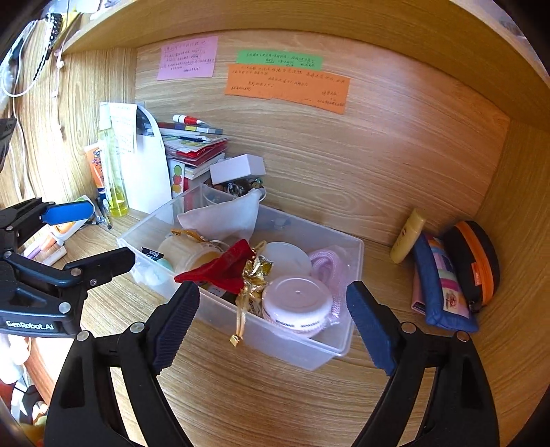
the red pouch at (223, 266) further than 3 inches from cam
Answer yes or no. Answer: yes
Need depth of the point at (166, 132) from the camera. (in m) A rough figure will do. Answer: 0.31 metres from the camera.
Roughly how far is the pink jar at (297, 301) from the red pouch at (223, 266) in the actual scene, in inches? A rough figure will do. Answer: I'd say 3 inches.
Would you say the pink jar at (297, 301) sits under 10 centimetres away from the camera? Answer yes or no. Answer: no
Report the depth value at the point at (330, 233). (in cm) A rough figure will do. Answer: Approximately 27 centimetres.
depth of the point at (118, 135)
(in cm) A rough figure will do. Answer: The camera is 26 centimetres from the point at (118, 135).
